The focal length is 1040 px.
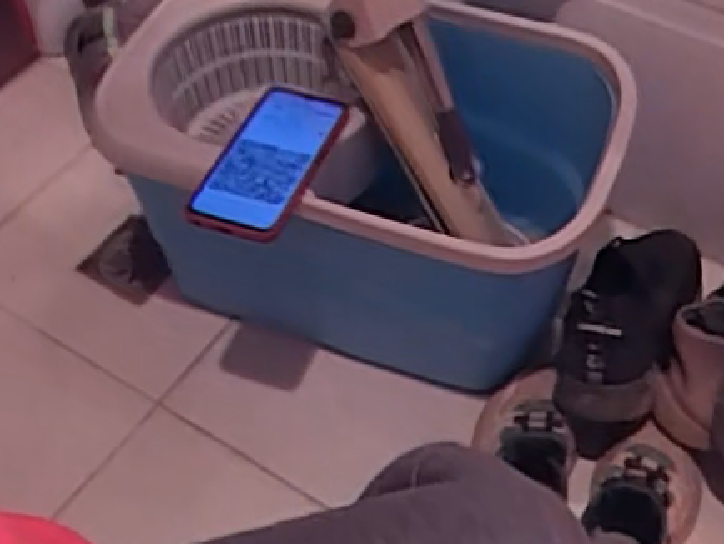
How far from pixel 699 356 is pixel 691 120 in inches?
9.32

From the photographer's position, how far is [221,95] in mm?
1065

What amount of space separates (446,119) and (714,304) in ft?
1.029

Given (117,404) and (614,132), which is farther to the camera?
(117,404)

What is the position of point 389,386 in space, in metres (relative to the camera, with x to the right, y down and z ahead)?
(0.028, 0.115, 1.036)

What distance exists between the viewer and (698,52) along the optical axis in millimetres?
962

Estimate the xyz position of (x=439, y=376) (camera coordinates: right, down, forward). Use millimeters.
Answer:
(76, 102, 1009)

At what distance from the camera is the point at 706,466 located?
93.9cm

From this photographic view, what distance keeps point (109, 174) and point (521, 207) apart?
491mm

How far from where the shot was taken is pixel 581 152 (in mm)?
1029

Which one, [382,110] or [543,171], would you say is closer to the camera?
[382,110]

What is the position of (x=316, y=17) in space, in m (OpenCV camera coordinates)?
(-0.044, -0.247, 1.017)

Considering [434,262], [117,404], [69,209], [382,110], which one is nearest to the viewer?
[434,262]

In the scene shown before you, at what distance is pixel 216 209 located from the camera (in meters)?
0.794

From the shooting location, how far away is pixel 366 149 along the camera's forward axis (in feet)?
3.173

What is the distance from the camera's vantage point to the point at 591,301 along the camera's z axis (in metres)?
0.888

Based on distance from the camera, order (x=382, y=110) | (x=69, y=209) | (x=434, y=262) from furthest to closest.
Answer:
(x=69, y=209), (x=382, y=110), (x=434, y=262)

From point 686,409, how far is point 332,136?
0.400m

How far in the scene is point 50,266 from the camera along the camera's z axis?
116.1 cm

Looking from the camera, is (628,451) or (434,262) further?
(628,451)

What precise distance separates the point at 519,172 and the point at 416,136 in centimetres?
19.5

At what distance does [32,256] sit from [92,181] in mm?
124

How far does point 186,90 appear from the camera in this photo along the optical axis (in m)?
1.048
